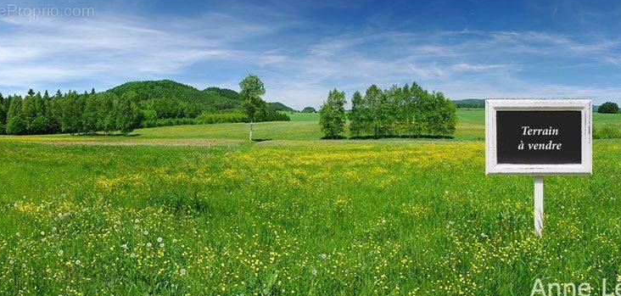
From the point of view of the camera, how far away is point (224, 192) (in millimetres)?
13036

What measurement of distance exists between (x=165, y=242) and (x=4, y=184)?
1091cm

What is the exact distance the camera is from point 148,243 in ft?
20.9

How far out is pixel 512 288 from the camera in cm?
558

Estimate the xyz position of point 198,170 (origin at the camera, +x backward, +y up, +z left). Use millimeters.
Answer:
(-19093, -992, 4849)

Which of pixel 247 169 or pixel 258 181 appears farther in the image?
pixel 247 169

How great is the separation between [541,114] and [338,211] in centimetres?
462

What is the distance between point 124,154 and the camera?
30445mm

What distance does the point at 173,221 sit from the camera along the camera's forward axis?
8945 mm

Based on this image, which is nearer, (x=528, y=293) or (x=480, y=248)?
(x=528, y=293)

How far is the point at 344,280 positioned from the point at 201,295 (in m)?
1.81

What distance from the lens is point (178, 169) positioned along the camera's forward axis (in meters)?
20.1

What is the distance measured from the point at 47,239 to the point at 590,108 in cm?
939

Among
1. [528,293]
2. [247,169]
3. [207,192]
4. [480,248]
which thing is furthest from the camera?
[247,169]

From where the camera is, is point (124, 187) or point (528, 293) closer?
point (528, 293)

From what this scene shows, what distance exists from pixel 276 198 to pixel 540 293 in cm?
746

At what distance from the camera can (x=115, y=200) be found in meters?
11.7

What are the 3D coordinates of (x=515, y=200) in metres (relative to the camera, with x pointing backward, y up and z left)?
(-11.62, -1.38, -5.35)

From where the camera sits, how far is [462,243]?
24.4 ft

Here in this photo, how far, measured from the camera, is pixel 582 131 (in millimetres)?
7446

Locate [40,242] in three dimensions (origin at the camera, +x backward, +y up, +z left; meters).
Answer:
(-7.62, -1.63, 4.67)

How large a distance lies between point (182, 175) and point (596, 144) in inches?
1621

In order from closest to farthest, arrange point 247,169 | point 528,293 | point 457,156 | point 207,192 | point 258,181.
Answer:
point 528,293 < point 207,192 < point 258,181 < point 247,169 < point 457,156
